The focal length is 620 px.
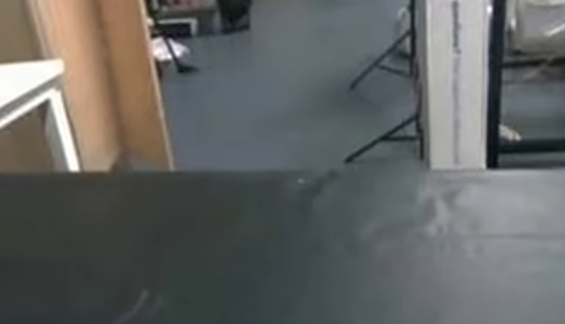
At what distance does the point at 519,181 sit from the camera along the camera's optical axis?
0.573 m

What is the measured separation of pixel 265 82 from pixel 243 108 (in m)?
0.444

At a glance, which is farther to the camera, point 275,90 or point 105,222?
point 275,90

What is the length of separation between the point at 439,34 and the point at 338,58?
283.6 cm

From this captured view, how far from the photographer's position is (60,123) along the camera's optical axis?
1338 mm

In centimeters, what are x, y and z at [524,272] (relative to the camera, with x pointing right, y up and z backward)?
(17.3, -8.0, -45.1)

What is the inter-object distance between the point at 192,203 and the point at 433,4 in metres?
0.792

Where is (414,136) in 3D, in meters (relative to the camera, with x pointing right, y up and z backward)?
(0.551, 0.100, -2.673)

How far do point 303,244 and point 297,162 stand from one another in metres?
2.140

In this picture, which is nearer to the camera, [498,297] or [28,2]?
[498,297]

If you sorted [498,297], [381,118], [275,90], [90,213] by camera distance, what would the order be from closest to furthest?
1. [498,297]
2. [90,213]
3. [381,118]
4. [275,90]

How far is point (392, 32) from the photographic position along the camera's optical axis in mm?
4479

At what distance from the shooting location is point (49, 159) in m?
2.231

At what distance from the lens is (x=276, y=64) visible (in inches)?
161.38

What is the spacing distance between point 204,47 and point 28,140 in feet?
8.868

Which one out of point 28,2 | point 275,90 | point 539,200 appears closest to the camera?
point 539,200

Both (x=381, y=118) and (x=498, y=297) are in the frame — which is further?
(x=381, y=118)

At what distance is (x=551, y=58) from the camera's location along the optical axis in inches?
136.27

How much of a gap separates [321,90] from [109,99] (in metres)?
1.356

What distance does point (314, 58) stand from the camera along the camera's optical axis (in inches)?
162.02

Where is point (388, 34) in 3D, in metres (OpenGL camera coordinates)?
(0.723, 0.874, -4.434)

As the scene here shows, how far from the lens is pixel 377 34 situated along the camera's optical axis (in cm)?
446.8

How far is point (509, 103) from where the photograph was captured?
2992mm
